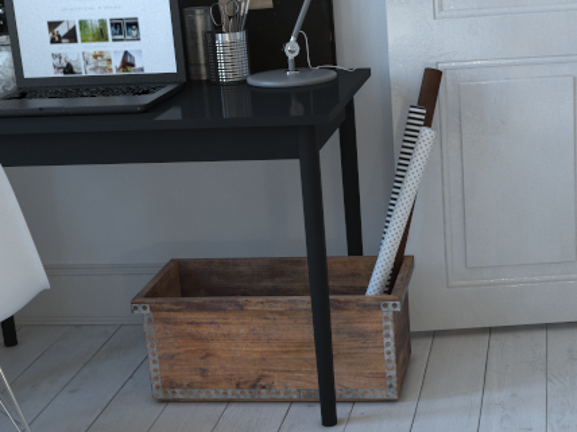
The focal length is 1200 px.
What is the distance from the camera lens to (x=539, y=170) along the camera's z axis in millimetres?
3176

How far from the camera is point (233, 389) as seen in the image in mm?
2997

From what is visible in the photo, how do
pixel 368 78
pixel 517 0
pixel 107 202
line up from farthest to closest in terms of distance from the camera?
1. pixel 107 202
2. pixel 368 78
3. pixel 517 0

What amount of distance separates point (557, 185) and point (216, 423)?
111cm

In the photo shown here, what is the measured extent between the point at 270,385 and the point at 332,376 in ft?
0.77

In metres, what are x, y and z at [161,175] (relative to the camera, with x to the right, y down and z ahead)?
(-0.37, -0.12, 3.53)

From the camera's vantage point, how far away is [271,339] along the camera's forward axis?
9.64 ft

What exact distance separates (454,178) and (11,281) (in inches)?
50.8

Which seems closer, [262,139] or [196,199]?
[262,139]

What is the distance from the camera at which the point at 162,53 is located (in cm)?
302

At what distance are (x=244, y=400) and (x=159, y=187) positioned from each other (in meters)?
0.80

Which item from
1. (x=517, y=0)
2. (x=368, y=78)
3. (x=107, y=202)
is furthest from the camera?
(x=107, y=202)

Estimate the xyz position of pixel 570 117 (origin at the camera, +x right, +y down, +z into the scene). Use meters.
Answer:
(0.75, -0.26, 3.13)

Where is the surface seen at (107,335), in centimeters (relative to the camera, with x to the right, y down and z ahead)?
(-53, 35, 356)

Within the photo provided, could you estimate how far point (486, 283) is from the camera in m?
3.27

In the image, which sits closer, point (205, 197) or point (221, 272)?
point (221, 272)

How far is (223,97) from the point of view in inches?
113

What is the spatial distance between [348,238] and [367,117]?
362 mm

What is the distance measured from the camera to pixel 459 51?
10.2 feet

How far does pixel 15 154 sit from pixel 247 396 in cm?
81

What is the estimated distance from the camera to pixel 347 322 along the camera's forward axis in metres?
2.89

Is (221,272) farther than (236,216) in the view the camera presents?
No

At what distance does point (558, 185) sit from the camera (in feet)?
10.5
